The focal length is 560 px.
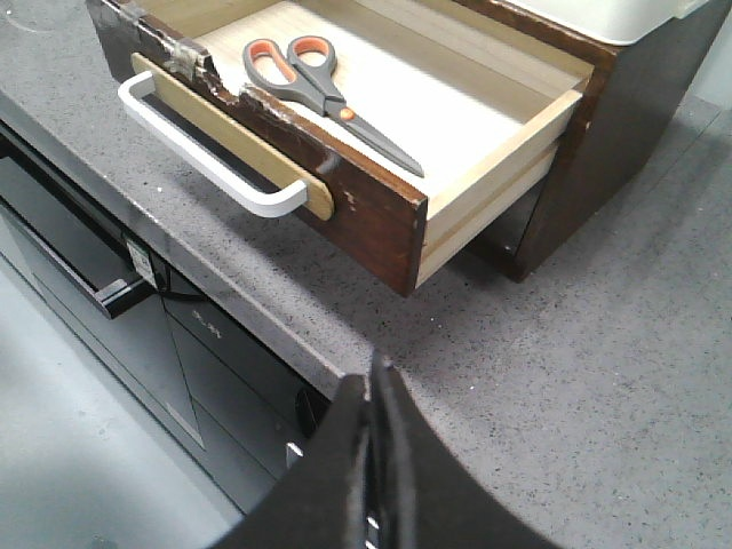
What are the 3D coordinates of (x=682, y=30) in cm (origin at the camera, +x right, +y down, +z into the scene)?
(22.5, -16.3, 40.0)

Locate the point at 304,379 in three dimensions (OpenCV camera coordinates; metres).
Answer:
(-0.051, 0.104, 0.499)

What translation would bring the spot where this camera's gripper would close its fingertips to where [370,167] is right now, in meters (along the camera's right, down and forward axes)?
(0.001, -0.079, 0.166)

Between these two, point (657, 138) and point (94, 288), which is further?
point (94, 288)

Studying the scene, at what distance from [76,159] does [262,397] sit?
31.3cm

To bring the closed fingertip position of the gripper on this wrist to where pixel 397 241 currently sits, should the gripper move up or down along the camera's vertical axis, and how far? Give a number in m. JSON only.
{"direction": "up", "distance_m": 0.042}

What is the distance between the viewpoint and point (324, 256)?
0.49 m

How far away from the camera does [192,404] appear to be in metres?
0.89

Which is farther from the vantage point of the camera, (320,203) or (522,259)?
(522,259)

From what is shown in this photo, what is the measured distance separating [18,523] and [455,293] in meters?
1.11

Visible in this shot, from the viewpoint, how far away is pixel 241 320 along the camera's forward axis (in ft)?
1.60

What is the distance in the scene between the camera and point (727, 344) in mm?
458

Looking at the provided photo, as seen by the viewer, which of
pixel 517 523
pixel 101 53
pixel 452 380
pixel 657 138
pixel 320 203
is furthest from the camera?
pixel 101 53

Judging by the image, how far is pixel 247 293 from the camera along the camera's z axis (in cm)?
45.6

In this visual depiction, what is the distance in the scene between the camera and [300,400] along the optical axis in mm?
542

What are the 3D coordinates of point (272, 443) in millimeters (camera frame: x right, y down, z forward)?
(-111, 226, 701)

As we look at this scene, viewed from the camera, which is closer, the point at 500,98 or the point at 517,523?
the point at 517,523

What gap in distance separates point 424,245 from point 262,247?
22.3 centimetres

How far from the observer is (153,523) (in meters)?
1.14

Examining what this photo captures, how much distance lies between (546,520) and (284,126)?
0.29 metres

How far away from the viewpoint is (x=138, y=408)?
1.30 meters

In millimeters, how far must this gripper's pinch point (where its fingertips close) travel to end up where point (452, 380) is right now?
311

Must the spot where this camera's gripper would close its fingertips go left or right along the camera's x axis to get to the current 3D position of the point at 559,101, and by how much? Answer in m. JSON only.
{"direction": "right", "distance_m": 0.122}

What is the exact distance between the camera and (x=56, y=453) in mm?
1222

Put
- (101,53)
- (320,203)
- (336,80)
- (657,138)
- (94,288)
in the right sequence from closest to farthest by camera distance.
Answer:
(320,203), (336,80), (657,138), (101,53), (94,288)

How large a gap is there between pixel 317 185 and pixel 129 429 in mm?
1151

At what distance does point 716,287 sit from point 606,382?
16.4 centimetres
